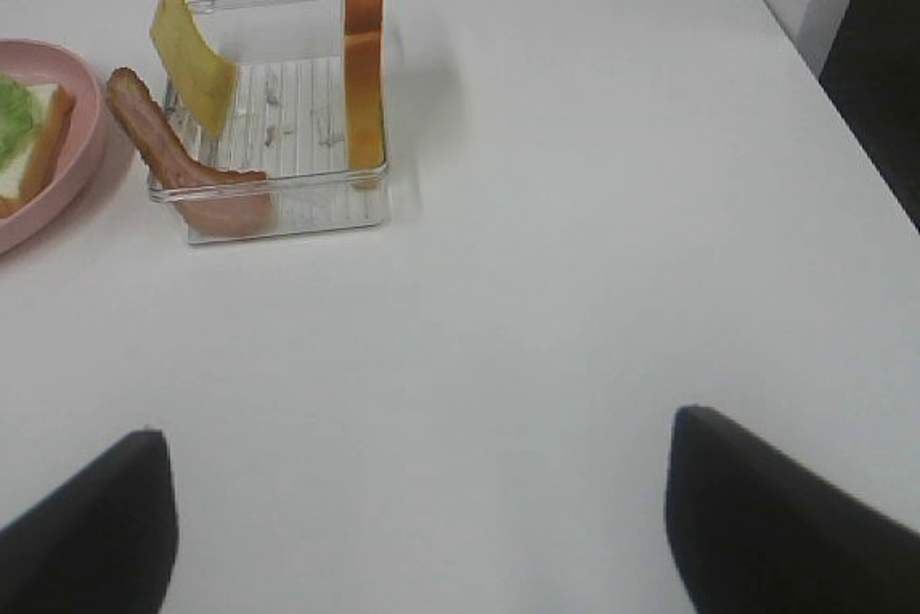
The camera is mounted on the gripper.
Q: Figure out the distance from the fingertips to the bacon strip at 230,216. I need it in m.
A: 0.359
